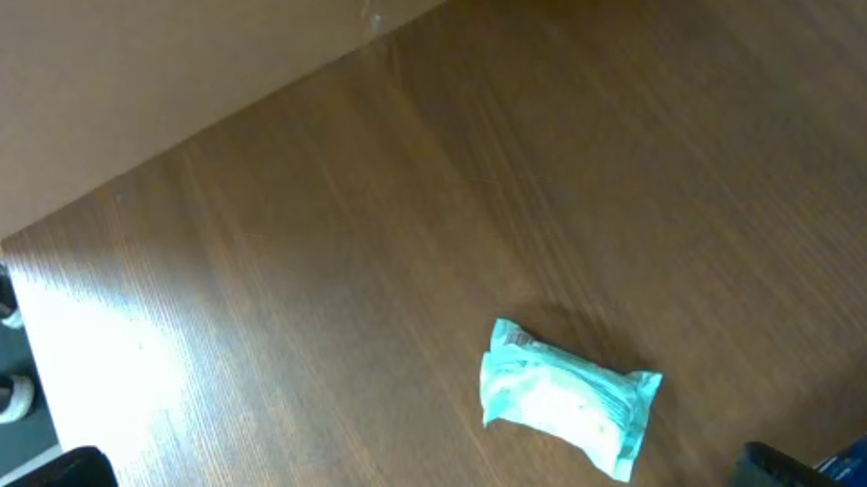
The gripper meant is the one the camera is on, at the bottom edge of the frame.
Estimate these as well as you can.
(1) The teal packet is on the left or the right of the end effector?
Solution: Right.
(2) Estimate how much forward motion is left before the fingertips draw even with the teal packet. Report lengths in inches.
Solution: 9.6 in.
